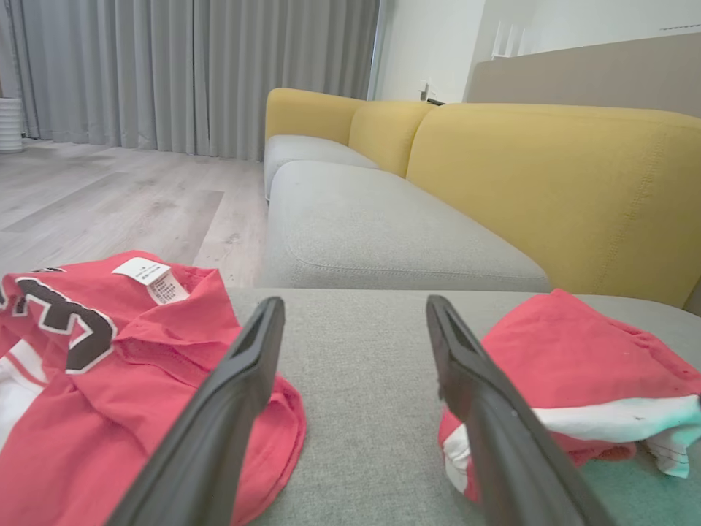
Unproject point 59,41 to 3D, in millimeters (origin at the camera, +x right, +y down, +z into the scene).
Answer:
(-2343, -1791, 2836)

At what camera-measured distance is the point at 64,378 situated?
19.9 centimetres

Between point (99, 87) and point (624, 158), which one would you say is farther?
point (99, 87)

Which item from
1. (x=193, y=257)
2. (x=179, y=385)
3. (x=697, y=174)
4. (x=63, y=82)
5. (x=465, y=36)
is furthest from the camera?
(x=63, y=82)

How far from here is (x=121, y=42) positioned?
115.83 inches

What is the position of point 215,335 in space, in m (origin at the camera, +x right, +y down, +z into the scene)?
(-0.106, 0.057, 0.277)

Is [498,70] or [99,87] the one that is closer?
[498,70]

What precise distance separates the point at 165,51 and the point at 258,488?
12.362 ft

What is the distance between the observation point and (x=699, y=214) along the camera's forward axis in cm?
66.6

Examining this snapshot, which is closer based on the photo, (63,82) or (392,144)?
(392,144)

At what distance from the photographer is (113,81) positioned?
303.9 centimetres

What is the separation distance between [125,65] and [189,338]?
3704 millimetres

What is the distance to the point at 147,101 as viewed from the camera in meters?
3.150

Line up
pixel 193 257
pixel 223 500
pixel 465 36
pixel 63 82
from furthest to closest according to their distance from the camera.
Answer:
pixel 63 82 → pixel 465 36 → pixel 193 257 → pixel 223 500

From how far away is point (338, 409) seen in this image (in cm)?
24.0

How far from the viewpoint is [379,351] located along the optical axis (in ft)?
1.011

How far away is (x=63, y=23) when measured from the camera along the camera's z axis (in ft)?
9.173

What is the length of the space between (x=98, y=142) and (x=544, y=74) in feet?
11.513

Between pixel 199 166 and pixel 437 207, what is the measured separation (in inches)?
95.61

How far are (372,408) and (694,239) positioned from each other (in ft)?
2.712

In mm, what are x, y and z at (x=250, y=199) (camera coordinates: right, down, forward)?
(-599, -385, 2175)

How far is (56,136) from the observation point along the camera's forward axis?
3078mm

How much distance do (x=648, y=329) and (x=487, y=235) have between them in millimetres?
429
